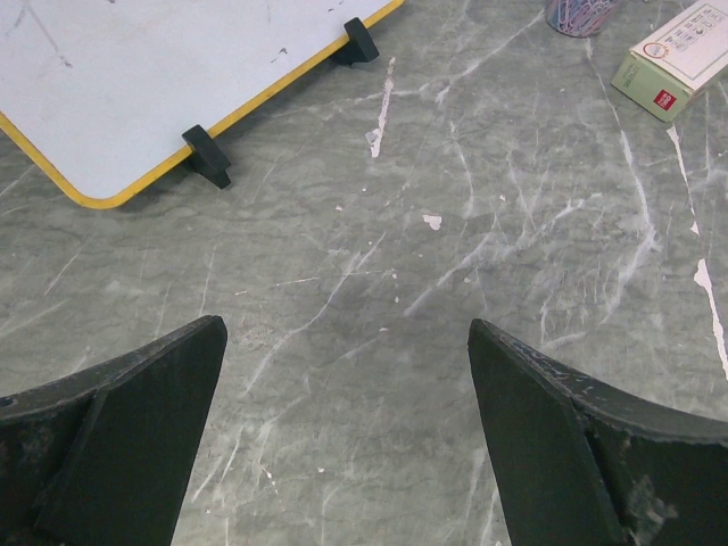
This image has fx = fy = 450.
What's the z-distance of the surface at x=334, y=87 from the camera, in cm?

Roughly 34.4 centimeters.

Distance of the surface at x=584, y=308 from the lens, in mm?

About 272 millimeters.

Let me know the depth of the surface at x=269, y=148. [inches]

I'd say 12.5 inches.

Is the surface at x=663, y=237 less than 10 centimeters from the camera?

No.

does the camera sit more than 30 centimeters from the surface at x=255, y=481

No.

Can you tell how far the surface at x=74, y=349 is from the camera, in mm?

That's 252 millimeters.

